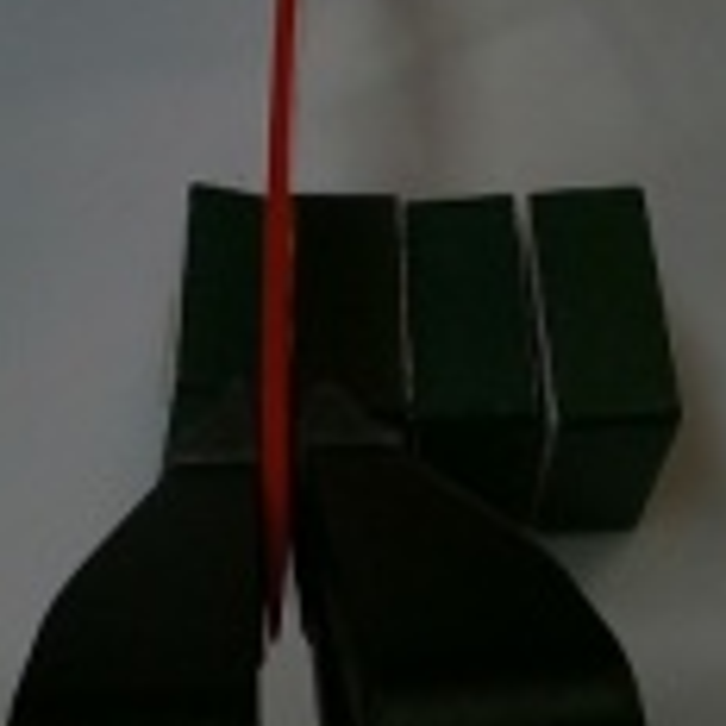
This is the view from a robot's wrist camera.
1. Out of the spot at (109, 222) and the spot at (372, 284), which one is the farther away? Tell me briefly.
Farther: the spot at (109, 222)
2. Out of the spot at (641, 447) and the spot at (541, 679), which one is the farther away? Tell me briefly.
Farther: the spot at (641, 447)
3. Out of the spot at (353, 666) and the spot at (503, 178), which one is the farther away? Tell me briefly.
Farther: the spot at (503, 178)
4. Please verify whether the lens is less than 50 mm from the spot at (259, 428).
no
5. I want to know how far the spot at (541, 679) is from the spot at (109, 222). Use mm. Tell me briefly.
Straight line: 193 mm.
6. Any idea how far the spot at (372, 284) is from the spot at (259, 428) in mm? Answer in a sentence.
My estimate is 72 mm.
